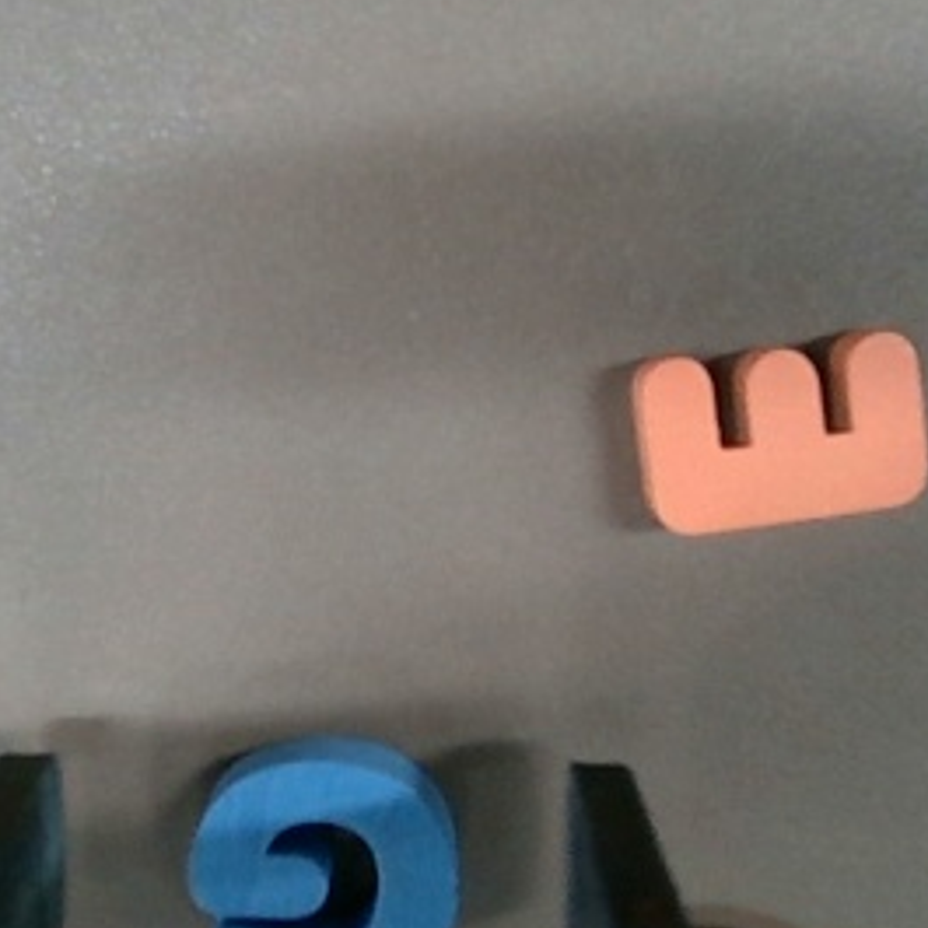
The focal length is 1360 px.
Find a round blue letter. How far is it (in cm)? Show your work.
Location: (323, 873)
Edge pixels: (187, 878), (460, 878)
Apparent span = 460 - 187 = 273 px
Actual span ≈ 3.2 cm
Depth = focal length * actual span / apparent span = 1360 * 3.2 / 273 = 15.9 cm
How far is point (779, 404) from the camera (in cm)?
15.5
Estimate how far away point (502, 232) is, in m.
0.160
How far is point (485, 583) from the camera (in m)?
0.163
